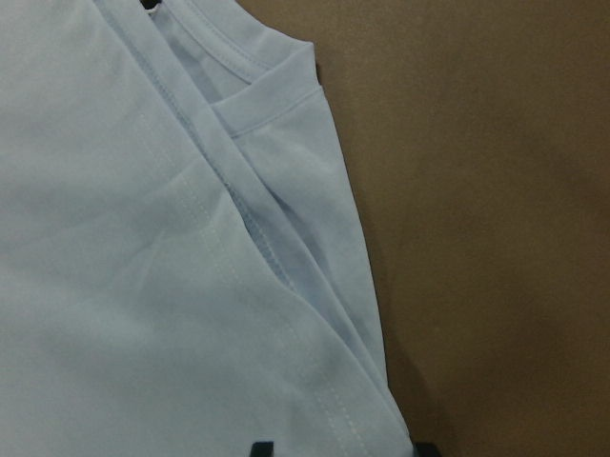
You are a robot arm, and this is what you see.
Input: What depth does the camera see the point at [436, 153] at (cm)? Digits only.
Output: 16.8
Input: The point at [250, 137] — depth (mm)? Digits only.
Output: 188
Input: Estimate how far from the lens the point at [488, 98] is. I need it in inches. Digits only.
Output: 6.5
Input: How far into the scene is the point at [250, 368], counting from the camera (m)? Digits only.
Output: 0.175
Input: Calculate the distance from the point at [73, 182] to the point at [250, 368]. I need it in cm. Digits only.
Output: 12.3
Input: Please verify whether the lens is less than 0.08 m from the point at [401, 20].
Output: No
